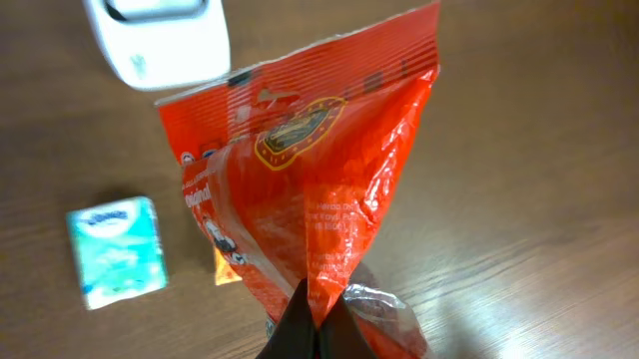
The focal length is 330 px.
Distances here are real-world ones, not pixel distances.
Q1. Distance of the point at (556, 174) relative to the point at (265, 216)?
A1. ~45.1 centimetres

Q2. Distance of the point at (395, 157) relative to the point at (392, 228)?
A2. ~27.2 centimetres

Q3. Distance of the point at (476, 201) relative to the point at (555, 213)?
A3. ~11.9 centimetres

Q4. What is the depth value of the point at (555, 213)?
A4. ~40.3 centimetres

Q5. depth check: the point at (392, 228) vs the point at (265, 216), which is farther
A5. the point at (392, 228)

Q6. Which one's further back, the point at (556, 174) or the point at (175, 162)?
A6. the point at (556, 174)

